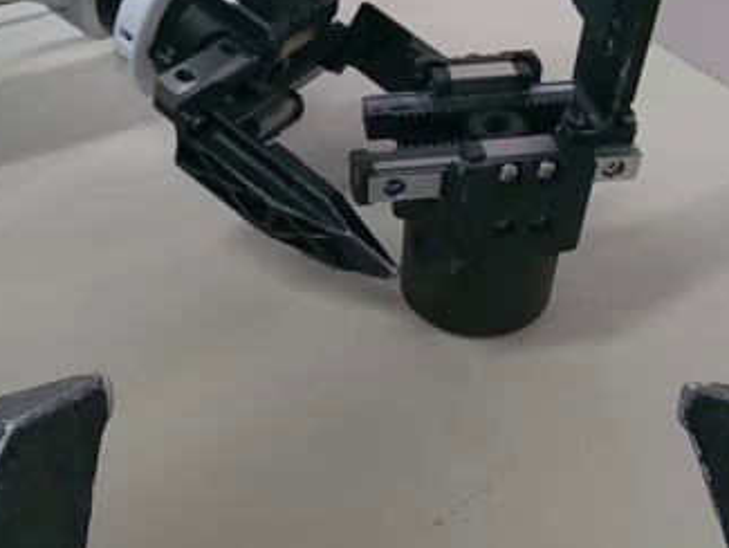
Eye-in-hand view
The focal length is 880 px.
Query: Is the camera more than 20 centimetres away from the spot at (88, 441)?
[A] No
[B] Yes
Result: [A] No
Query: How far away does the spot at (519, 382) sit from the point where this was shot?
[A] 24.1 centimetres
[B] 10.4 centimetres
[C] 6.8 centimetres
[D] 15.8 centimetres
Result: [A] 24.1 centimetres
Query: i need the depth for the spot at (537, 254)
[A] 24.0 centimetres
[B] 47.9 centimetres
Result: [A] 24.0 centimetres
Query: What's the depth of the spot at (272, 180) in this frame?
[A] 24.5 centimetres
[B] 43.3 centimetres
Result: [A] 24.5 centimetres
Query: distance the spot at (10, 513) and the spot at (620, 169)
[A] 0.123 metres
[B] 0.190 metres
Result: [B] 0.190 metres
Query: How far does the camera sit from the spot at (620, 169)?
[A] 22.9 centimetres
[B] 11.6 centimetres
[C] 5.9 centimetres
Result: [A] 22.9 centimetres
